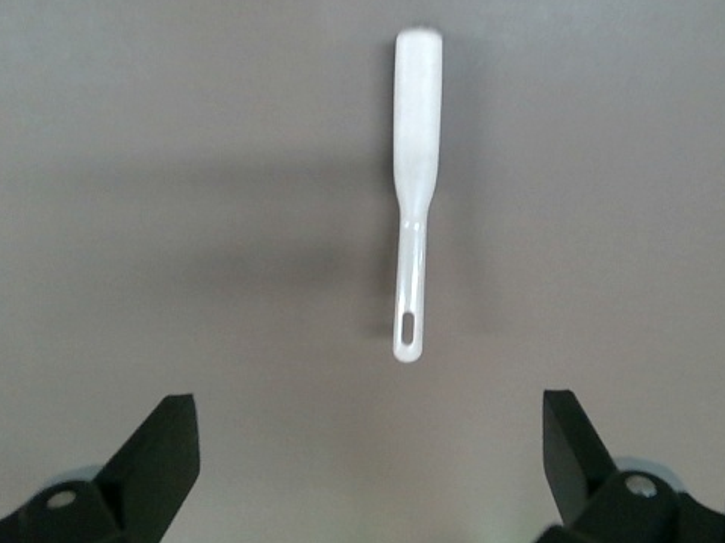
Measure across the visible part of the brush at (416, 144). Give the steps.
Real span ~ 28.3 cm
Endpoints: (413, 360), (419, 28)
Span in the image = sqrt((419 - 413)**2 + (360 - 28)**2) = 332 px
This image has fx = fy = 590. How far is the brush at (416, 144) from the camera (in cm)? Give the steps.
Distance = focal length * real span / span in the image = 590 * 28.3 / 332 = 50.3 cm
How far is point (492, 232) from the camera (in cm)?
55.6
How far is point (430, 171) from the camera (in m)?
0.508
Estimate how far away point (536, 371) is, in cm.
58.1
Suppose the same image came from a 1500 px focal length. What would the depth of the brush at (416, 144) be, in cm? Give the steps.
Distance = focal length * real span / span in the image = 1500 * 28.3 / 332 = 127.9 cm
